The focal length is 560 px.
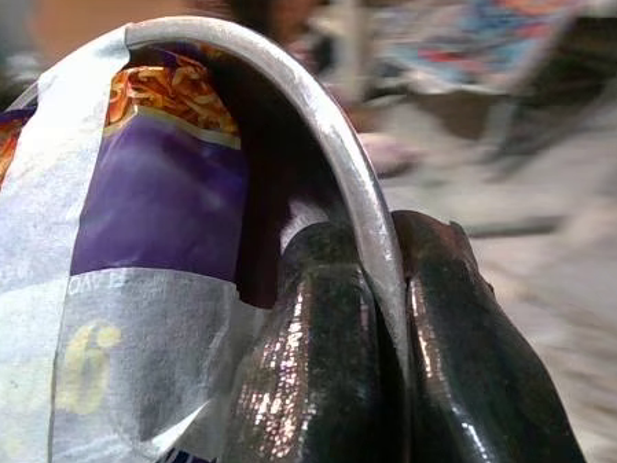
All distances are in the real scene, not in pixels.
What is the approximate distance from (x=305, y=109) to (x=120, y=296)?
0.044 meters

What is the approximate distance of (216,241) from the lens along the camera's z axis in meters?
0.106

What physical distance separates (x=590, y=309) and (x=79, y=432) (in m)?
0.989

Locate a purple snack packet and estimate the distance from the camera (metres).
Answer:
(153, 216), 0.101 metres

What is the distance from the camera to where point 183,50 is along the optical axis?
0.117m

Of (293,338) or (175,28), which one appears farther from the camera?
(175,28)

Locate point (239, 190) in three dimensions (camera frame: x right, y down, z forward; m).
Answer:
(-0.014, -0.008, 0.114)

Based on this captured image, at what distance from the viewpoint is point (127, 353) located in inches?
3.57

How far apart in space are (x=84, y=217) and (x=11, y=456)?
41 millimetres

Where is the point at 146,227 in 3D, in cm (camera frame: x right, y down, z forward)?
(-2.9, -0.1, 10.0)

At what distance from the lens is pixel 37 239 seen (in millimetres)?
107

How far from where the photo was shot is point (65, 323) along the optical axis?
9.6 centimetres

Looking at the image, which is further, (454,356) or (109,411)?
(109,411)

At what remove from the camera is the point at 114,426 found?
87 millimetres

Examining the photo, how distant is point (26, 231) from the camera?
0.360ft

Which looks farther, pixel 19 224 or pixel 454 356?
pixel 19 224

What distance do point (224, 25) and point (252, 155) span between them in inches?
1.10

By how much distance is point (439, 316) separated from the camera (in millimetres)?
64
